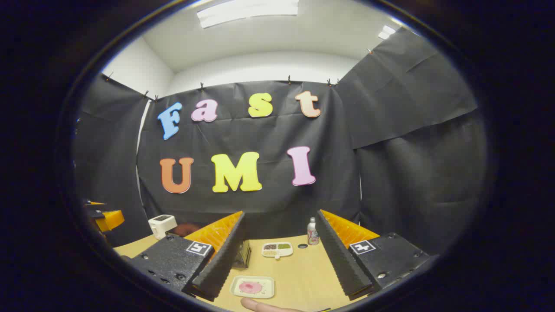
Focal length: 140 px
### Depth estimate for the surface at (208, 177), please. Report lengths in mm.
Its depth is about 874 mm.

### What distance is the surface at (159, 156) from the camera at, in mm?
Maybe 777 mm.

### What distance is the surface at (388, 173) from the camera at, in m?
Roughly 0.656 m from the viewpoint.

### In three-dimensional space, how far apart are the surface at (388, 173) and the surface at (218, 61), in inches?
Roughly 91.9 in.

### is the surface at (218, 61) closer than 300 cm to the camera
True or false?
True.

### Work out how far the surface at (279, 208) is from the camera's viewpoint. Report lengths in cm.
Looks like 88.3 cm.

